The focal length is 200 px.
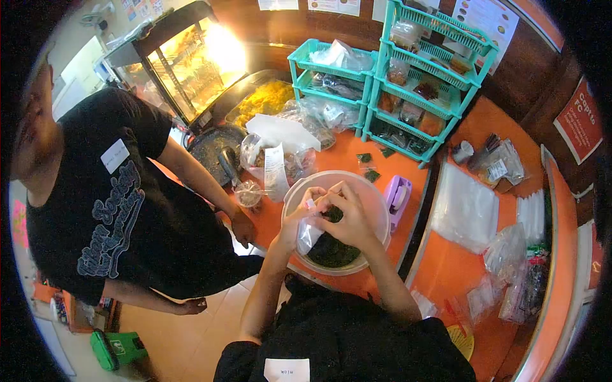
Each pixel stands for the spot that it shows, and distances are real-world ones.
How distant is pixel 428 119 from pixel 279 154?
1.814ft

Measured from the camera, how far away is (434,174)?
0.71 meters

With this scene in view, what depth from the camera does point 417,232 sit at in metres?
0.64

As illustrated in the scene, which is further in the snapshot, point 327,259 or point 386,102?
point 386,102

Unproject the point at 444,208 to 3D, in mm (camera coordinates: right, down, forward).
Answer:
(436, 35, 528)

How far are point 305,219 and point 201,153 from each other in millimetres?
676

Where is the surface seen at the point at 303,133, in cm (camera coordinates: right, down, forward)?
(-1.9, -20.4, 59.8)

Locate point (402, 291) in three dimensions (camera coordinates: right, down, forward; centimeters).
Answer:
(19.5, 19.8, 34.5)

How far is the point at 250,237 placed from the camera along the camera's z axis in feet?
2.08

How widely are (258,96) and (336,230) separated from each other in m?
0.83

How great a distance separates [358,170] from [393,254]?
345 millimetres

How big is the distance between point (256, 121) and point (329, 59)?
350 millimetres

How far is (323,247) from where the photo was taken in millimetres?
610

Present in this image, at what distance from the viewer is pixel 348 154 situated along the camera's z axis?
2.541ft

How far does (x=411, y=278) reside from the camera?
51.2 centimetres

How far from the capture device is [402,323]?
33.9cm

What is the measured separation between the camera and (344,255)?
1.931ft

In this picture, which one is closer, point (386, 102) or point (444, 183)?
point (444, 183)

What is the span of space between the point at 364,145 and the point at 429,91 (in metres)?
0.36

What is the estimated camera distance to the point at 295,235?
1.235 ft
